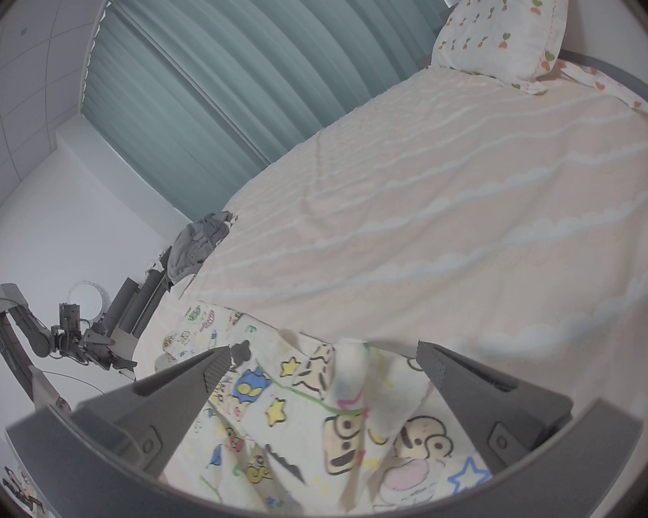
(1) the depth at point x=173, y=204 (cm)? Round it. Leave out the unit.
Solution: 216
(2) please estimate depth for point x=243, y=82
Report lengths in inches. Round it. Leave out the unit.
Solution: 40
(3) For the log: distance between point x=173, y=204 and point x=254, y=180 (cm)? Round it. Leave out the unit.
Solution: 175
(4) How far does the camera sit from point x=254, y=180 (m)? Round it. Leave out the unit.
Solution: 1.28
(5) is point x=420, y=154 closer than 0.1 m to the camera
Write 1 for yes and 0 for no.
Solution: 0
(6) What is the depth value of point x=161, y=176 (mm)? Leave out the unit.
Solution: 1789
